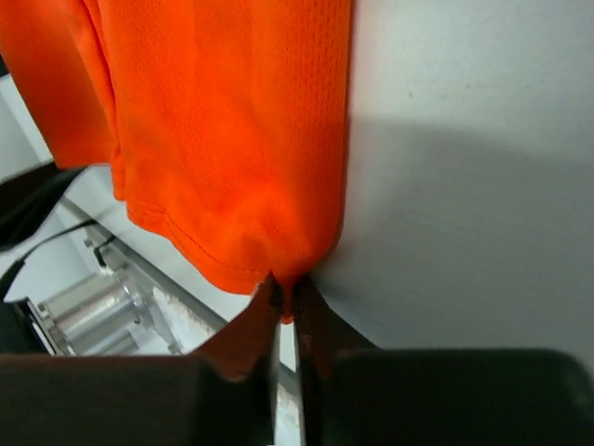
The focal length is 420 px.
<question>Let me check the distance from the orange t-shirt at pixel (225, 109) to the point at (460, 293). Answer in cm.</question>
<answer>I get 8.6 cm.</answer>
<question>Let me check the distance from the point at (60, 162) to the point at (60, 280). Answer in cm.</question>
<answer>I get 56.6 cm.</answer>
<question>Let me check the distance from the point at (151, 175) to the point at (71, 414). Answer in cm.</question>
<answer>I get 15.4 cm.</answer>
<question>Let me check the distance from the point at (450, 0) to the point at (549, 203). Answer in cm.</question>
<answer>I get 3.9 cm.</answer>
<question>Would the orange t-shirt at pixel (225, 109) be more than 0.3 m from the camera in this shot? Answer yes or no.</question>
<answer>no</answer>
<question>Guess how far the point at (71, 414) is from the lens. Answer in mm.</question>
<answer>It's about 31 mm away.</answer>
